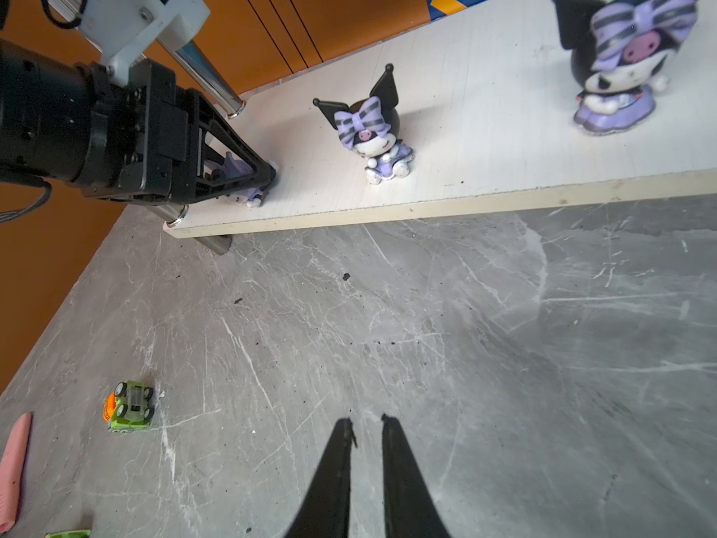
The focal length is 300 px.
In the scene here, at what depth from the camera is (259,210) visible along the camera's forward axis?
0.867ft

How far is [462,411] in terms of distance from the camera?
0.606ft

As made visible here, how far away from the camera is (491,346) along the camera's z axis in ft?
0.630

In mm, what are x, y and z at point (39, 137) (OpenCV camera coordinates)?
(-153, -59, 146)

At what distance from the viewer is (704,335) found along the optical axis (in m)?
0.149

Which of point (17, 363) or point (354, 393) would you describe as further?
point (17, 363)

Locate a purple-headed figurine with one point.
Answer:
(234, 168)

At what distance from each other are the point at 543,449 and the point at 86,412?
0.471 m

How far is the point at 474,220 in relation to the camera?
0.237 metres

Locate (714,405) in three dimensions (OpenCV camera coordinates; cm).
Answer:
(16.5, 5.9, 13.7)

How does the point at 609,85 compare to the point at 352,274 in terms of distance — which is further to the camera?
the point at 352,274

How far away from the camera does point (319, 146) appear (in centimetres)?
26.7

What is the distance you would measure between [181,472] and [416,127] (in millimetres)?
325

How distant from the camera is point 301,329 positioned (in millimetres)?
270

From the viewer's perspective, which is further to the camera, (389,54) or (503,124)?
(389,54)

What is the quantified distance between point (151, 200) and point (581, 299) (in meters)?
0.274

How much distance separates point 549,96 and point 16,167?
287 mm

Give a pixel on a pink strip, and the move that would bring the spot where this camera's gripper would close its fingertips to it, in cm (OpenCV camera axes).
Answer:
[8,475], offset (-40.0, 17.3, 26.4)

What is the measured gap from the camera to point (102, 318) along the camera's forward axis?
45.2 cm
